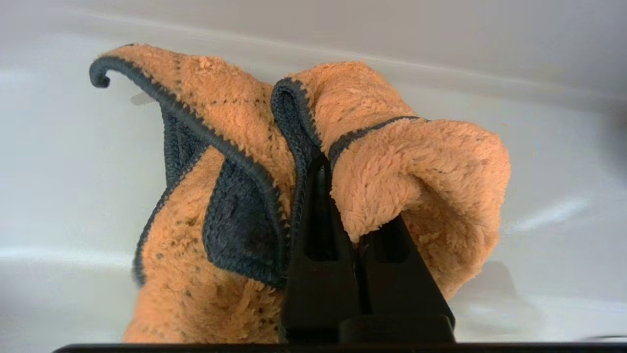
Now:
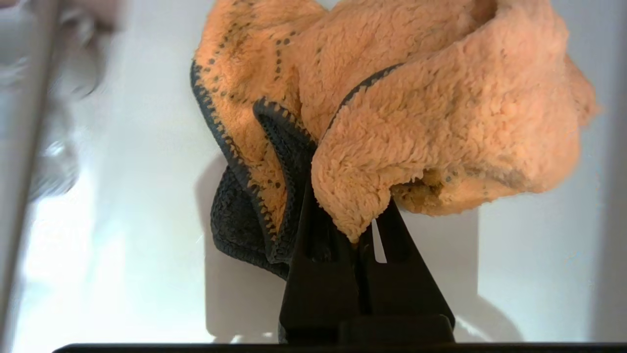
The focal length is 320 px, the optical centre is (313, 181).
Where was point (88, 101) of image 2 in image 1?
out of view
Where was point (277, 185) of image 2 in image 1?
moved
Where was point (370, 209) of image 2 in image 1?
moved
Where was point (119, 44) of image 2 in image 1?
out of view
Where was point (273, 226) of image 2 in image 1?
moved
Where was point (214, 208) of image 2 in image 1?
moved
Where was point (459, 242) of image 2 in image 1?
out of view
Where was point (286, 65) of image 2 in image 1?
out of view
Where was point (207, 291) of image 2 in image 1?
out of view
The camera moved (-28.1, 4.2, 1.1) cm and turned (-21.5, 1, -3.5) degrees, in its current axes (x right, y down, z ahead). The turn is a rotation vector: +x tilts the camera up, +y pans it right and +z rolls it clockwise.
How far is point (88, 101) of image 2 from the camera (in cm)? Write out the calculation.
Same point in image 1: out of view, so can't triangulate
Depth by eye: about 12.4 cm
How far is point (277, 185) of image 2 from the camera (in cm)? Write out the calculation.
Same point in image 1: it moved, so can't triangulate
Depth by eye: about 11.2 cm
